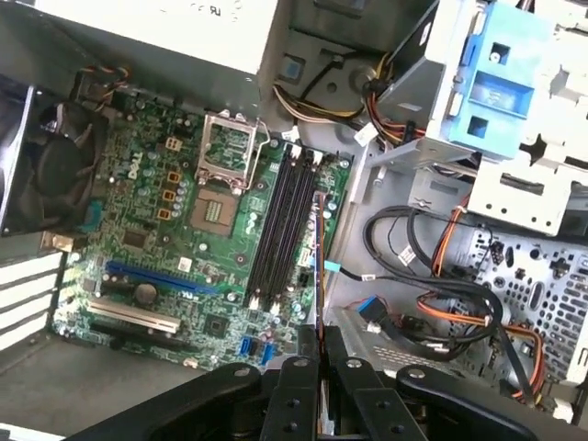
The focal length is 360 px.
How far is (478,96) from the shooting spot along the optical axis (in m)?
0.211

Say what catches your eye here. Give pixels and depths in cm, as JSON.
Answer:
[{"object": "blue plastic bracket", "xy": [505, 63], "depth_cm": 20.7}, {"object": "processor socket", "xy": [227, 147], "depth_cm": 35.2}]

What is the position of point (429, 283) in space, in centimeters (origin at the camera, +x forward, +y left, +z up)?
(34.9, -13.0, -5.6)

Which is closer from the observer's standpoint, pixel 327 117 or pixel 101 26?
pixel 101 26

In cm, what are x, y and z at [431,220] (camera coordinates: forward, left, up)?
(37.4, -14.1, 0.5)

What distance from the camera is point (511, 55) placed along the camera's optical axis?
0.675 feet

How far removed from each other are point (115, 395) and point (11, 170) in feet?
0.641

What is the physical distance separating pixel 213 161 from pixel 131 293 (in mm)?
153

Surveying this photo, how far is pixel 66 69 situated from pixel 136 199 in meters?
0.126

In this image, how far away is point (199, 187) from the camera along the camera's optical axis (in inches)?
13.85

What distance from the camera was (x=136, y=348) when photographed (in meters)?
0.360

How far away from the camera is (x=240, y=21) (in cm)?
20.7

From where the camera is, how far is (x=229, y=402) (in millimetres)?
96

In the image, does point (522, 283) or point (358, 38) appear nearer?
point (522, 283)

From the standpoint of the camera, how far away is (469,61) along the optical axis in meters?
0.211

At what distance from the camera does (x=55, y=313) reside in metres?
0.355

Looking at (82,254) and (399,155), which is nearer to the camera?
(399,155)

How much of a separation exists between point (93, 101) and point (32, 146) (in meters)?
0.097
